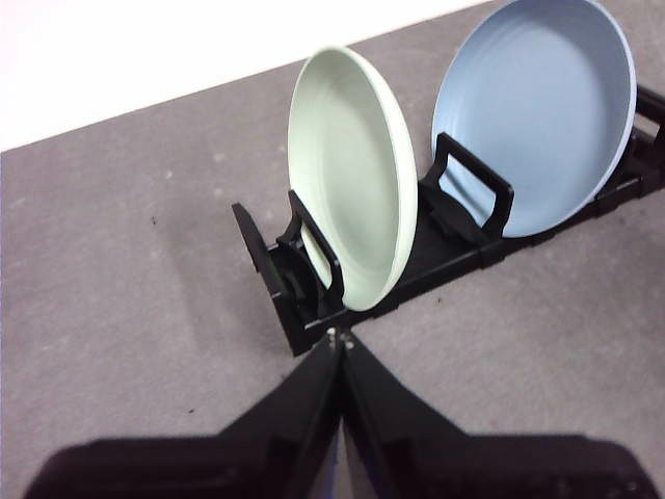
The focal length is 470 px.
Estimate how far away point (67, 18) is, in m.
0.622
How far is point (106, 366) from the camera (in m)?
0.409
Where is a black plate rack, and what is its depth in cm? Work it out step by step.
Position in the image: (451, 246)
Endpoints: (442, 134), (486, 266)
Size in pixels = sqrt((486 - 442)^2 + (266 - 134)^2) = 139 px
Actual size ≈ 13.2 cm
Depth = focal length * actual size / size in pixels = 470 * 13.2 / 139 = 44.6 cm
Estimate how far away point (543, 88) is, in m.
0.410
